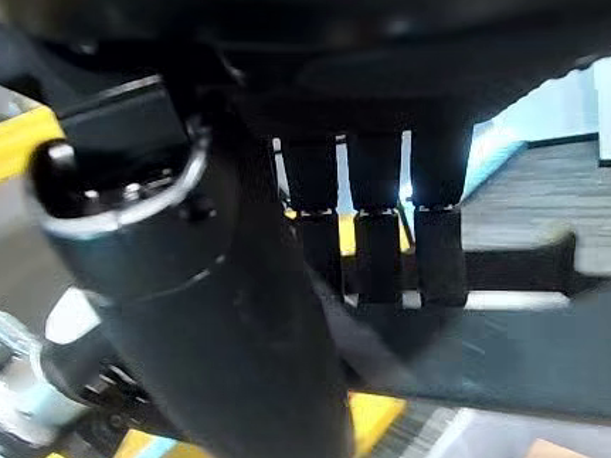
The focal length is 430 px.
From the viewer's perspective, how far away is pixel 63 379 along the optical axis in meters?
0.224

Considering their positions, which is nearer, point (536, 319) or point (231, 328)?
point (231, 328)

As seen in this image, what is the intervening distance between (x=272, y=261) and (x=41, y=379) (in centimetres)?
22.9

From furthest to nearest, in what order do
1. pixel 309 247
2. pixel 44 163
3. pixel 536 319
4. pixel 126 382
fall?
pixel 126 382 → pixel 309 247 → pixel 536 319 → pixel 44 163

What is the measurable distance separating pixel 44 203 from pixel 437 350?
8.1cm

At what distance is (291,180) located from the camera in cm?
13.1

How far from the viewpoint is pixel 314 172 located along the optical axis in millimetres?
128

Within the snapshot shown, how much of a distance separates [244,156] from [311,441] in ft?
0.170

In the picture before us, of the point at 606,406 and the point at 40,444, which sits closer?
the point at 606,406

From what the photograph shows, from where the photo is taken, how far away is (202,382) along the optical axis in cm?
6.8

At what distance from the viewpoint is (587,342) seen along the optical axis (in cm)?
8.6

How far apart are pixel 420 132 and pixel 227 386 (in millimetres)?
65

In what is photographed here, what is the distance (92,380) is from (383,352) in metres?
0.188

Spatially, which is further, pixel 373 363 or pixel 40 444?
pixel 40 444

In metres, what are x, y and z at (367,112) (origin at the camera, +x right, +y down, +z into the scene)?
(0.011, -0.020, 0.075)

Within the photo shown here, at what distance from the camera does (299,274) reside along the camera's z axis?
0.239ft

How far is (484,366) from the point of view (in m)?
0.091

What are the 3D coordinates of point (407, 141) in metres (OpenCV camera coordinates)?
(0.026, -0.023, 0.112)

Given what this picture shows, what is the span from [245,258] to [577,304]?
7.5cm

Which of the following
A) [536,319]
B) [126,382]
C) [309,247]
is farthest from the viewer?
[126,382]

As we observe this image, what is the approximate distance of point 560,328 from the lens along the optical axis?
0.291 ft

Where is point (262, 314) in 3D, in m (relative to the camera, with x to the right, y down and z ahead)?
(-0.007, 0.013, 0.066)

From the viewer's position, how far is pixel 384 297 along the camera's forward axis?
0.388 ft
